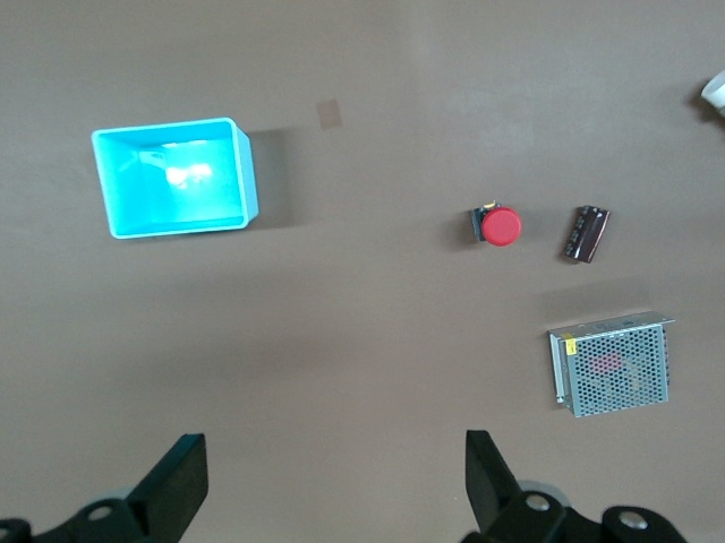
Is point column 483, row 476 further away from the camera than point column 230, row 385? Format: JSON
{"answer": false}
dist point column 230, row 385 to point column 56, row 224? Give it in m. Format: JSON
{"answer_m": 0.285}
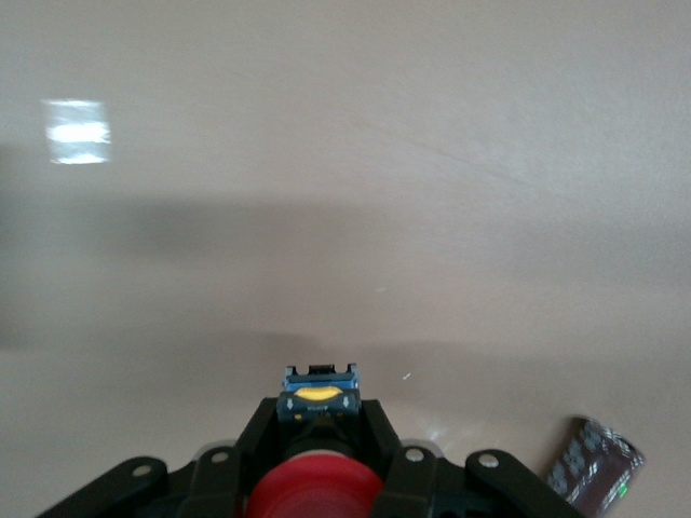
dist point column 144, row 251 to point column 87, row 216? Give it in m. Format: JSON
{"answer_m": 0.034}
